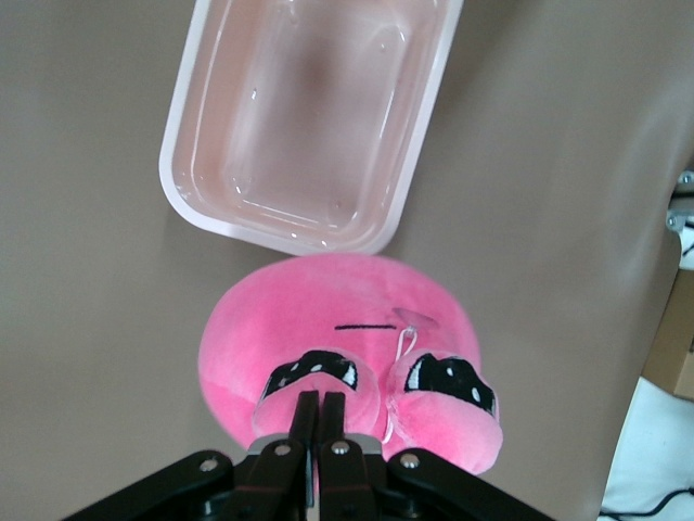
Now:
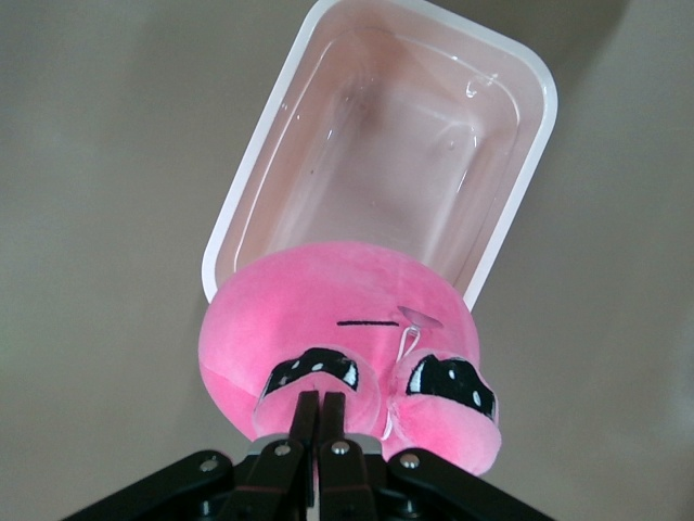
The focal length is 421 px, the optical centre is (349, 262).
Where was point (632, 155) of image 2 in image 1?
[550, 37]
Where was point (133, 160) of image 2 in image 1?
[78, 100]
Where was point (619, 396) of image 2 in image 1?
[564, 262]
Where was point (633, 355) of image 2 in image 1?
[572, 222]
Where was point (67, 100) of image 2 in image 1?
out of view
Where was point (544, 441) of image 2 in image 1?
[504, 312]
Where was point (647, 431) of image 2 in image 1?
[591, 289]
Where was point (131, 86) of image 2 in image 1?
[61, 24]
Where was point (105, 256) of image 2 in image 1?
[67, 199]
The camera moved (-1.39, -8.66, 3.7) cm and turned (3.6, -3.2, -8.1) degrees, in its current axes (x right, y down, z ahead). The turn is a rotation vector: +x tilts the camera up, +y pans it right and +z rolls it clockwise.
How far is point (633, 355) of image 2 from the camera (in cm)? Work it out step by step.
In image 1: (572, 222)
Lens distortion: small
With the camera's turn undone = (572, 222) rotated by (-3.6, 3.2, 8.1) degrees = (604, 282)
Shift in y = 282 - 355 = -73 px
Pixels from centre = 282 - 262 = 20 px
Depth = (focal length * move down - pixels from centre * move ahead) / shift = (421 * (-8.66) - 20 * 3.7) / (-73) = (-3645.86 - 74) / (-73) = -3719.86 / (-73) = 51.0 cm
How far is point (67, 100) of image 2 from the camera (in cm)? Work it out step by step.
In image 1: out of view, so can't triangulate
Depth ~ 50.8 cm
